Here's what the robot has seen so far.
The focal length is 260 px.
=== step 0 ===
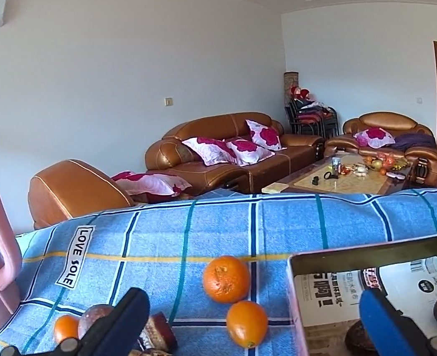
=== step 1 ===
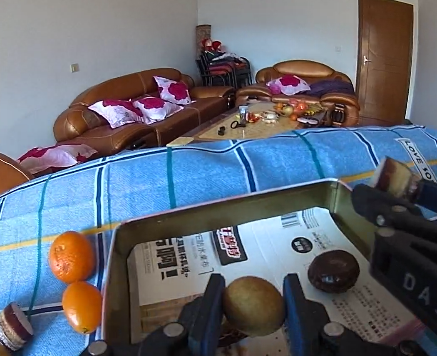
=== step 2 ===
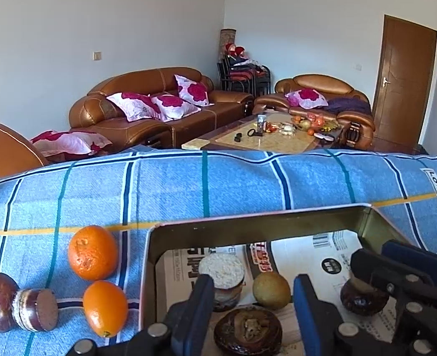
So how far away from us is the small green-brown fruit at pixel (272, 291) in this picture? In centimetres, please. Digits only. 16
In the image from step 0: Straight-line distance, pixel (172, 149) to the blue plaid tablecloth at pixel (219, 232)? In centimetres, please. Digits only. 218
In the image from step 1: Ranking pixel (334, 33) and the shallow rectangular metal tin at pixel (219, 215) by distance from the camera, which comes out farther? pixel (334, 33)
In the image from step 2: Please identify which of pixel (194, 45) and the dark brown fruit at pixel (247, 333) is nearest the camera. dark brown fruit at pixel (247, 333)
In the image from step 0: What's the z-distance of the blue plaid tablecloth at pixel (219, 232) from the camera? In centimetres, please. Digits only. 29
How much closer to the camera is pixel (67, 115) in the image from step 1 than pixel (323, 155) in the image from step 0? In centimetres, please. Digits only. 125
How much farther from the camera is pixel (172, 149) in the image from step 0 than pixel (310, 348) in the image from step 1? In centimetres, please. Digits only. 233
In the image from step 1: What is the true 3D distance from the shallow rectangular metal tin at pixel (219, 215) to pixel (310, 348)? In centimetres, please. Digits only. 16
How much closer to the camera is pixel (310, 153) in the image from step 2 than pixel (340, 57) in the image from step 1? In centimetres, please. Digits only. 309
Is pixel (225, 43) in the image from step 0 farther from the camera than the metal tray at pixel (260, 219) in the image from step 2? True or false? true
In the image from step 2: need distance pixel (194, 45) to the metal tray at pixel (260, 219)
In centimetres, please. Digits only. 390
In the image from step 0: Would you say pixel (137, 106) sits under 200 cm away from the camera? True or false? false
